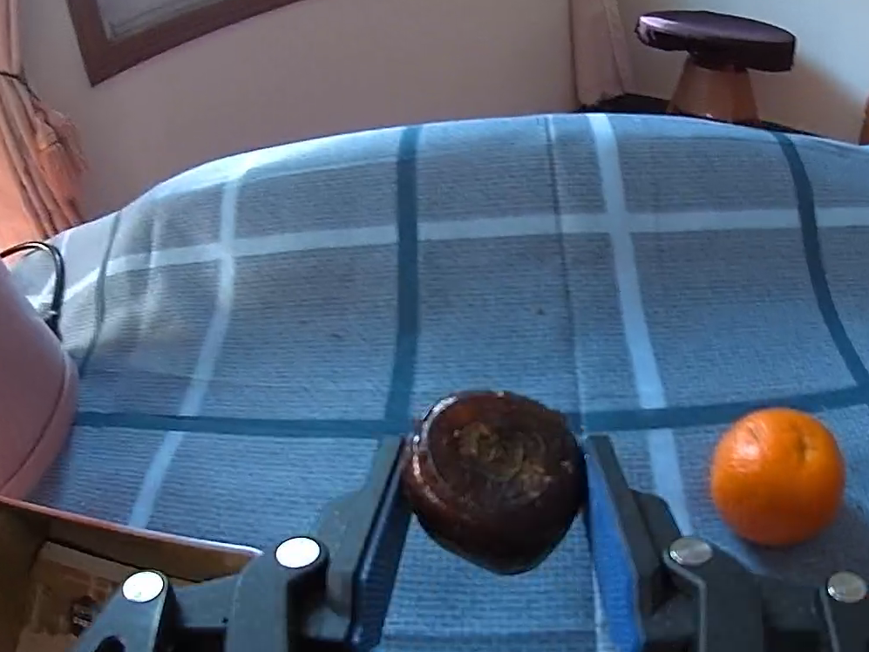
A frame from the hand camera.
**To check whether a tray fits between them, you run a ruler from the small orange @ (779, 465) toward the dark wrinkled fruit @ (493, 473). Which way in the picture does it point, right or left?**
left

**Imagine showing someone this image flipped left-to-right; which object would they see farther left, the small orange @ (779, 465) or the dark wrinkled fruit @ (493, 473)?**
the small orange

